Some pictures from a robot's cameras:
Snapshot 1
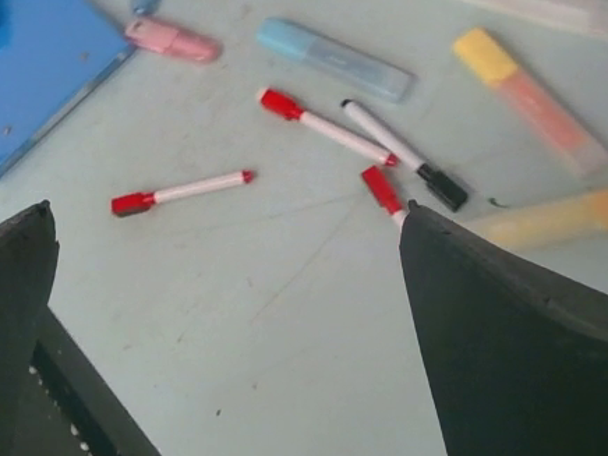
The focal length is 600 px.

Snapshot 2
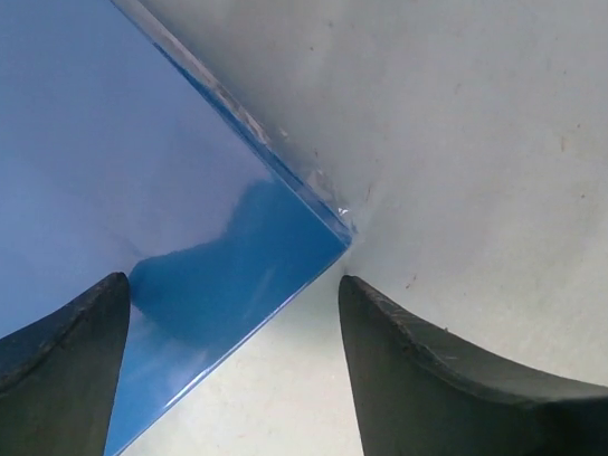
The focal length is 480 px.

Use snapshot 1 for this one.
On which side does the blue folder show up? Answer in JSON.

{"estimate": "left"}

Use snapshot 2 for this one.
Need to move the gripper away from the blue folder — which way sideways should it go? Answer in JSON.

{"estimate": "right"}

